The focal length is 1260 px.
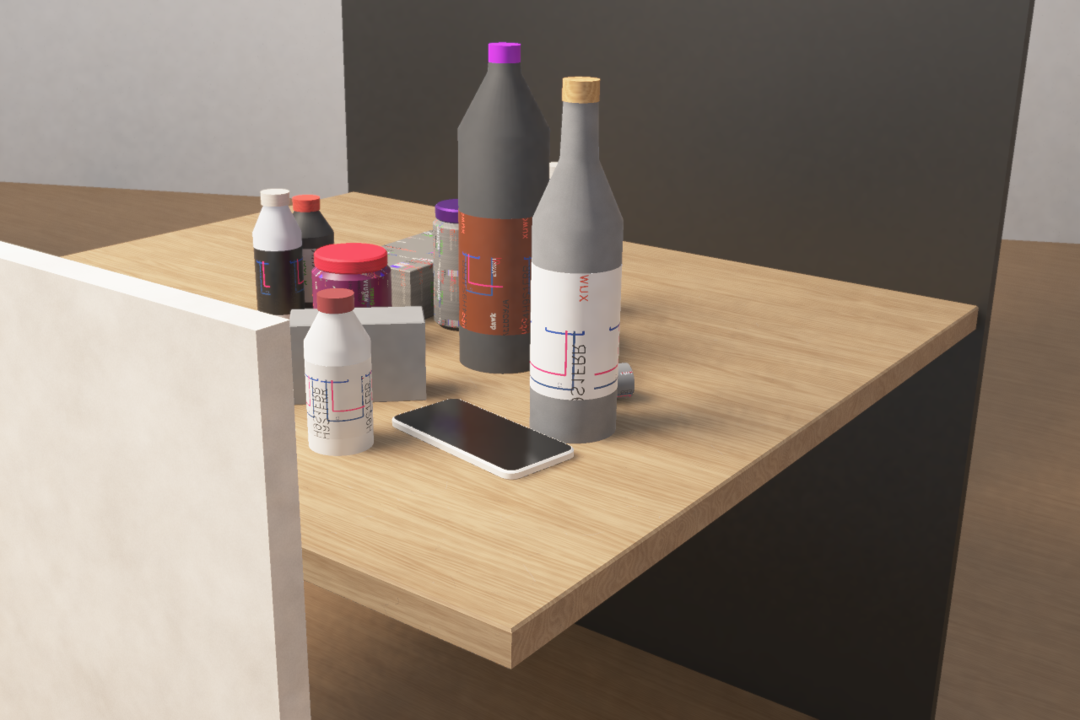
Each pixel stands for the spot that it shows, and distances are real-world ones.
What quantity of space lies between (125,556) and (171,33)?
14.955 feet

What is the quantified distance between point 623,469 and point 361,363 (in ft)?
0.755

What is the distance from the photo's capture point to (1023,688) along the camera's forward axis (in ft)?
6.063

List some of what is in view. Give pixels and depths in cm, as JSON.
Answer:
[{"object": "bottle", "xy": [338, 378], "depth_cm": 102.0}]

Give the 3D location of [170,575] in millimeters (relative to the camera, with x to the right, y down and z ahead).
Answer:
(-187, 109, 640)

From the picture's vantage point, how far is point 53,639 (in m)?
0.731

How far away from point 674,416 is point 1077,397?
86.18 inches

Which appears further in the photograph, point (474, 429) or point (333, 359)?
point (474, 429)

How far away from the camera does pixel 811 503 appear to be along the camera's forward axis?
1.684m

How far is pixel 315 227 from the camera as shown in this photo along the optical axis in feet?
4.545

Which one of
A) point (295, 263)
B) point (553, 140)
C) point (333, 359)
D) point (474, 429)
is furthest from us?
point (553, 140)

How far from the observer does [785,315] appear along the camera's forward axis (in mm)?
1433

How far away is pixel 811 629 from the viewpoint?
1.736m

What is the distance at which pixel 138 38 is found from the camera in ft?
15.998

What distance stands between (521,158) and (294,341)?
0.876 ft

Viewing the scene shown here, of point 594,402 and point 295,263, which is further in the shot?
point 295,263

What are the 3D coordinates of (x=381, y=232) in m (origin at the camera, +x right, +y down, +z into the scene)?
(-0.224, -0.181, 1.783)

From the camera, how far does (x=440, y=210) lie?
4.343ft
